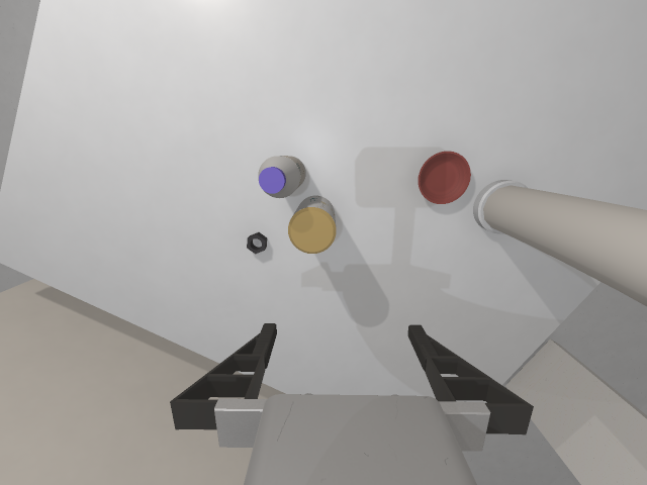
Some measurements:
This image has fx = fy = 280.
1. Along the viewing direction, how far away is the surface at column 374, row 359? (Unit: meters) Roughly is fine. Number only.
0.58
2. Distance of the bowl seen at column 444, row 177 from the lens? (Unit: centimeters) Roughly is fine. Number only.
47
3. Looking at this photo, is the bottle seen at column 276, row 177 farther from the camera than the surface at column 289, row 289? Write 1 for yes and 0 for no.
0
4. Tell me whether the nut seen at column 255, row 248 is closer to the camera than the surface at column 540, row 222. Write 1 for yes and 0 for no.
0
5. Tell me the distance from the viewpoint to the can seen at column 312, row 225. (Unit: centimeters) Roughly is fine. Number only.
38
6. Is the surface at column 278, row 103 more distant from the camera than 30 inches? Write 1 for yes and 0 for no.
0
